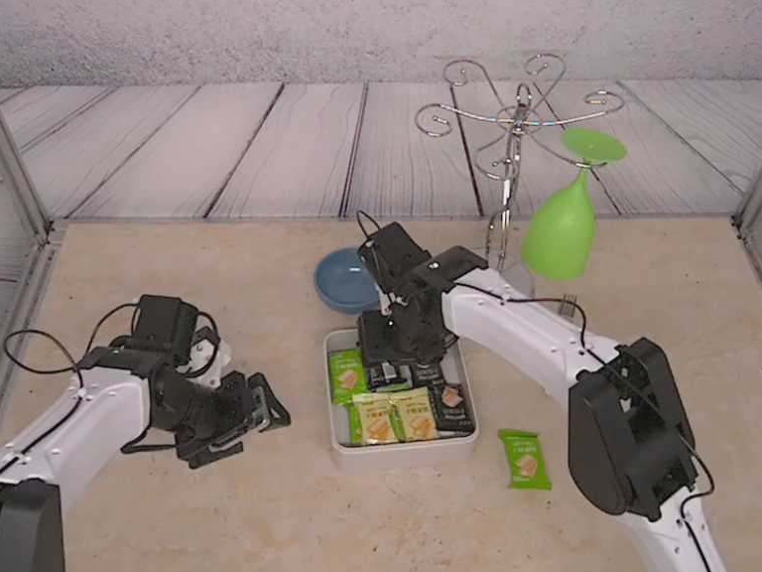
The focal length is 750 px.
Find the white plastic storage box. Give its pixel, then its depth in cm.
(458, 451), 95.5 cm
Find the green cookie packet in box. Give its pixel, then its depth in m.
(347, 370), 1.011 m
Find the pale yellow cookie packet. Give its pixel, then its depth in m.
(412, 411), 0.971 m
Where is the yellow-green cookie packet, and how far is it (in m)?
(378, 425), 0.959 m
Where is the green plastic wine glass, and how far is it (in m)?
(560, 245), 0.905 m
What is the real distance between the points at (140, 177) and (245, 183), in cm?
16.9
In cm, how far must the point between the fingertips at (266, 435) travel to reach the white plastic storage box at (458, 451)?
24.8
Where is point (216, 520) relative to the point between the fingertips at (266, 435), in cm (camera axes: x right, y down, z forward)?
-6.3, 10.9, 2.1
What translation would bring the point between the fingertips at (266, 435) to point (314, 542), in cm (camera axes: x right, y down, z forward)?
5.7, 12.8, -0.1
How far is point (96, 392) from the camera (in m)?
0.609
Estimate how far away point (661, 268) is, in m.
1.180
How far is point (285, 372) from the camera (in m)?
1.063
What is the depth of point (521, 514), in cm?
91.5
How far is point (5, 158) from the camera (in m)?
1.146
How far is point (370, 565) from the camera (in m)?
0.880
